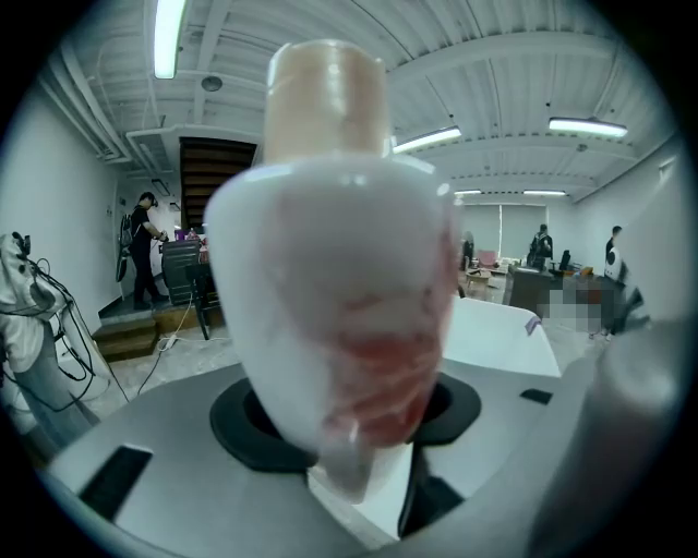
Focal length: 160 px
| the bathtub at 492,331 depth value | 100.8 cm |
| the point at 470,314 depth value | 111.7 cm |
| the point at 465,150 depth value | 220.9 cm |
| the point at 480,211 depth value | 492.9 cm |
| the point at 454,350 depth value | 115.1 cm |
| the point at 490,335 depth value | 101.6 cm |
